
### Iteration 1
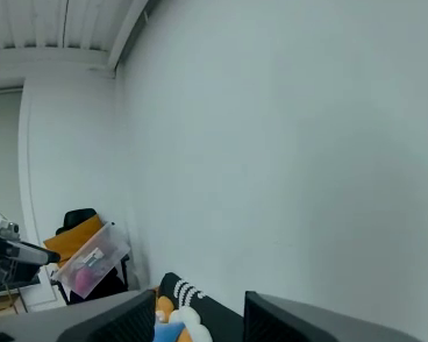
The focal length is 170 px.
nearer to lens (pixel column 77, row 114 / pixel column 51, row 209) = pixel column 51, row 209
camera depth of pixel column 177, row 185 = 0.99 meters
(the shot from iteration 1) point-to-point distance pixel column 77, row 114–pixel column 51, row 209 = 1.03 meters

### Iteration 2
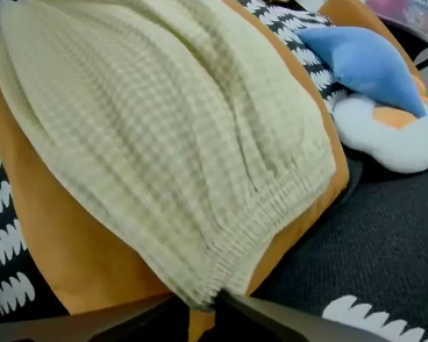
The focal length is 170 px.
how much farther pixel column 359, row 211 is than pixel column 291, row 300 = 0.08 meters

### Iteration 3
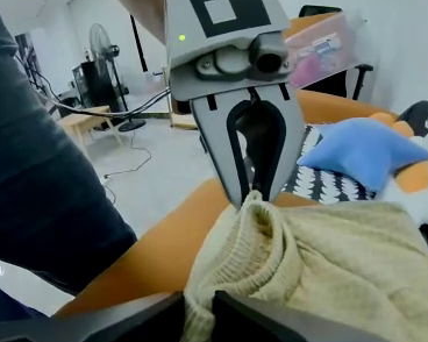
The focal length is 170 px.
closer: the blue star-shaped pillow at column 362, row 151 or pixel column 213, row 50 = pixel column 213, row 50
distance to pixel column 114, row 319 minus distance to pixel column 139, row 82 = -2.35 meters
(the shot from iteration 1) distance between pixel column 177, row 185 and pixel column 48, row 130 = 1.61 meters
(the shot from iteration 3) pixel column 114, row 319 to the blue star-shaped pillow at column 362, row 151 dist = 0.54 meters
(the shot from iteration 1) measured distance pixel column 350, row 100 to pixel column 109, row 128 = 2.07 meters
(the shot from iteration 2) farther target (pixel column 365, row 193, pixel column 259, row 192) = pixel column 365, row 193
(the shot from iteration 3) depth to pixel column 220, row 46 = 0.12 meters
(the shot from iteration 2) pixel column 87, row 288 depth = 0.08 meters
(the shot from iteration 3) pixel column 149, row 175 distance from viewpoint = 1.29 meters
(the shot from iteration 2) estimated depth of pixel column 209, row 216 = 0.10 meters
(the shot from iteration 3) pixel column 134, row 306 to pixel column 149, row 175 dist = 1.31 meters
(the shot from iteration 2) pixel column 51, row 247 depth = 0.08 meters
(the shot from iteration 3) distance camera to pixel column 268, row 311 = 0.06 meters
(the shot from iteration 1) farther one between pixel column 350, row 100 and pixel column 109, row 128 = pixel column 109, row 128
